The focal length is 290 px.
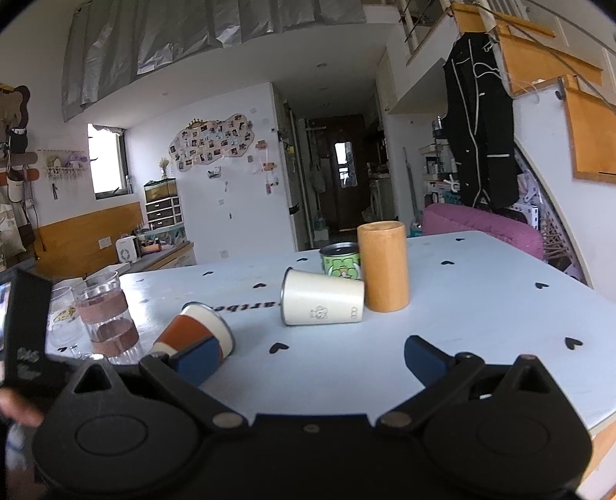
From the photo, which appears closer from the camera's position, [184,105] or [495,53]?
[495,53]

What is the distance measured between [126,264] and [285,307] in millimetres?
2166

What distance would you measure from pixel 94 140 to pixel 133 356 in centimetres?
290.3

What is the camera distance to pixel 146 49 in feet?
4.26

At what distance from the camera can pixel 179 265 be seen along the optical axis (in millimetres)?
2475

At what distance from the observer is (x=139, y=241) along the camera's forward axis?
7.543 feet

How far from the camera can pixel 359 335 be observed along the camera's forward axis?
13.95 inches

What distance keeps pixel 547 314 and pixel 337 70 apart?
2661 millimetres

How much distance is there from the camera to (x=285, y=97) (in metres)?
2.85

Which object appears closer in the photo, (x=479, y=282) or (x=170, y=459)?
(x=170, y=459)

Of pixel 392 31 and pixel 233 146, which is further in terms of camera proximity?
pixel 233 146

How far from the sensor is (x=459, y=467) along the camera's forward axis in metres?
0.04

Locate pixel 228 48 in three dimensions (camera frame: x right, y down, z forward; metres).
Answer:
(-0.580, -1.467, 1.443)

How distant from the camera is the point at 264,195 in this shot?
2607 mm

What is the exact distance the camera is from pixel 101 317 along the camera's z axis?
28.9 centimetres

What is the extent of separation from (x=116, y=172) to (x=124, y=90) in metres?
1.14

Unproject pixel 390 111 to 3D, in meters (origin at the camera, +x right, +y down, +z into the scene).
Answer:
(0.643, -1.331, 2.134)
